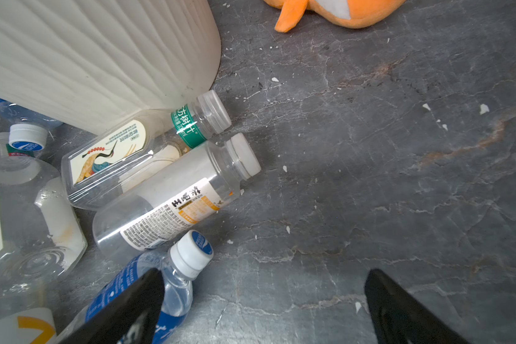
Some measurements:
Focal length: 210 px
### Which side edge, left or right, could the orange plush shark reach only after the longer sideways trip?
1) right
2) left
2

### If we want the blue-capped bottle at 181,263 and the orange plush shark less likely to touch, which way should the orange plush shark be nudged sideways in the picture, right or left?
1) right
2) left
1

